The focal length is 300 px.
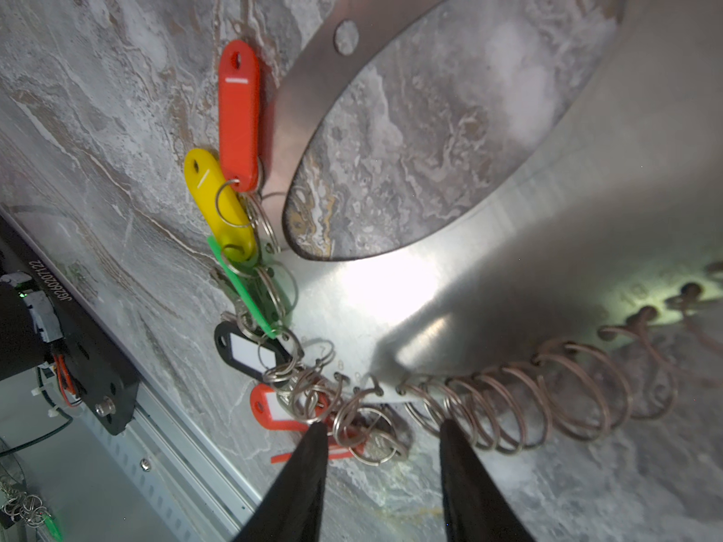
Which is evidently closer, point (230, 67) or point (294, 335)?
point (230, 67)

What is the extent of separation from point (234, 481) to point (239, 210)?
0.544 ft

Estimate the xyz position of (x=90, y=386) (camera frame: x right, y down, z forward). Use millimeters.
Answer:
(-198, 79, 239)

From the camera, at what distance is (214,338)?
6.27 inches

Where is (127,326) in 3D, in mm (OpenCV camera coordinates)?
(-151, 34, 208)

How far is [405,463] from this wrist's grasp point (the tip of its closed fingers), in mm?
44

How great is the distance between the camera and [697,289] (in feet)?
0.22

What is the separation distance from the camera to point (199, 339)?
0.17 meters

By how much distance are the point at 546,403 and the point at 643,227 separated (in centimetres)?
5.5

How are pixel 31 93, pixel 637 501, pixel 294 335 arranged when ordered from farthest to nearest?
1. pixel 31 93
2. pixel 294 335
3. pixel 637 501

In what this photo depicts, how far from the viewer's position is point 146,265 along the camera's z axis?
0.18 m

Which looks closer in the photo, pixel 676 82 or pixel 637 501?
pixel 676 82

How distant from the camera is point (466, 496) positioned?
6.5cm

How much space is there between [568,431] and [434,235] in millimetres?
71

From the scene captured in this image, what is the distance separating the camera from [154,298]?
0.18 meters

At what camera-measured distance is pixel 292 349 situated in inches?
5.37

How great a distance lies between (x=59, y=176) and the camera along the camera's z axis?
197mm

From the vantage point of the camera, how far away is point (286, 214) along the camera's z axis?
0.12 meters

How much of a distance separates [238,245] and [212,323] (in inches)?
2.15

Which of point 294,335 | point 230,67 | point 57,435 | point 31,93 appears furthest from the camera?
point 57,435

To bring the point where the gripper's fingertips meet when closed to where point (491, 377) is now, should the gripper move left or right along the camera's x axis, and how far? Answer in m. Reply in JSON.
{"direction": "right", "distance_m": 0.038}

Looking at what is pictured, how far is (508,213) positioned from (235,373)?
0.496ft

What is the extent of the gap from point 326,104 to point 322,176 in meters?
0.02

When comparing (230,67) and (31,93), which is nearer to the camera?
(230,67)

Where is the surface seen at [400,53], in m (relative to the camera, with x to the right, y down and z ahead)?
(0.011, -0.059, 0.086)

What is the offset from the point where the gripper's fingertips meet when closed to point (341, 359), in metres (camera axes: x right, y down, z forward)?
(-0.013, -0.014, 0.032)

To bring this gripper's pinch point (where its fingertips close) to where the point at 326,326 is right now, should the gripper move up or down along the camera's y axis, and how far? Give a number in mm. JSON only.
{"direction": "up", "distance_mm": 27}
